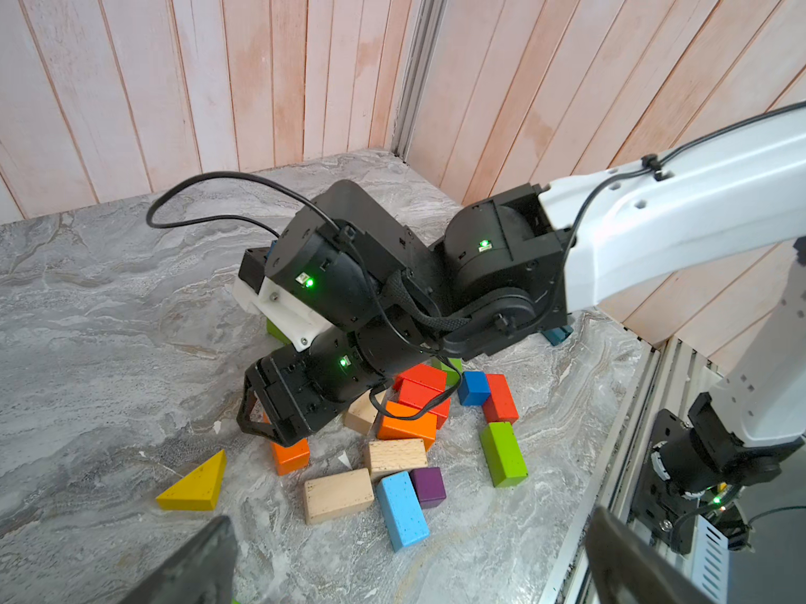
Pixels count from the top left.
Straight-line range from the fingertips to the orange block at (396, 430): 27.8 cm.
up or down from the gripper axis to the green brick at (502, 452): Down.
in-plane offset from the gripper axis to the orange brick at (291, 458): Left by 10.9 cm, down by 16.2 cm.
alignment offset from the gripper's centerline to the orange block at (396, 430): Left by 1.4 cm, down by 17.0 cm.
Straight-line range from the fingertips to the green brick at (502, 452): 31.7 cm.
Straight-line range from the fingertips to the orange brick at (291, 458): 26.3 cm.
